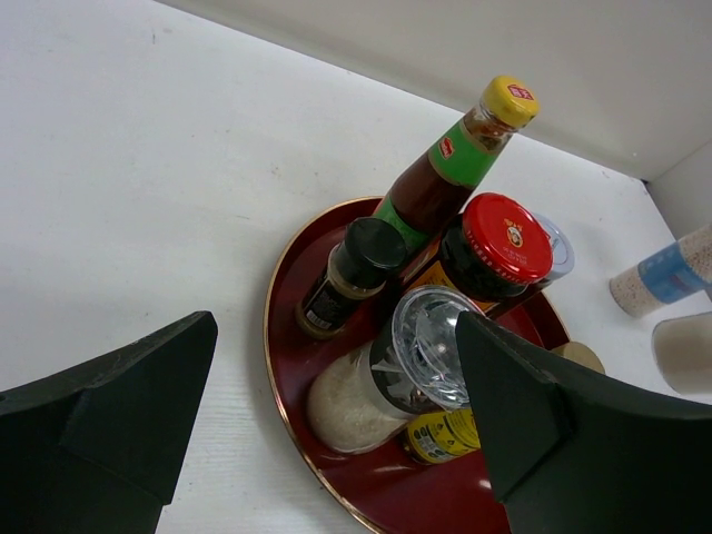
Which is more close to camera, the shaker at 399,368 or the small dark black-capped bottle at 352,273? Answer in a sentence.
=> Of the shaker at 399,368 and the small dark black-capped bottle at 352,273, the shallower in depth is the shaker.
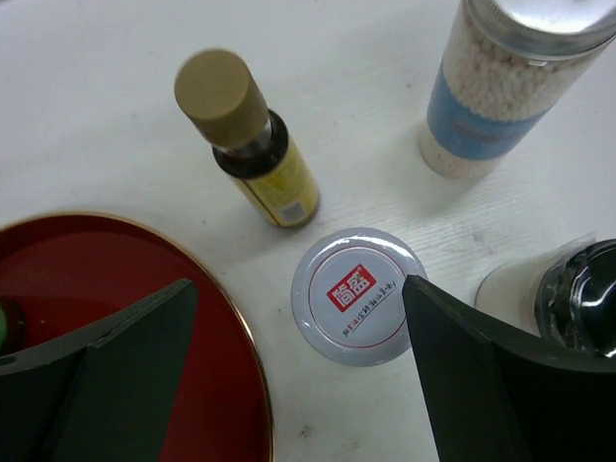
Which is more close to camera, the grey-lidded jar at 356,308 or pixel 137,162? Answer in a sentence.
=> Of the grey-lidded jar at 356,308 and pixel 137,162, the shallower in depth is the grey-lidded jar at 356,308.
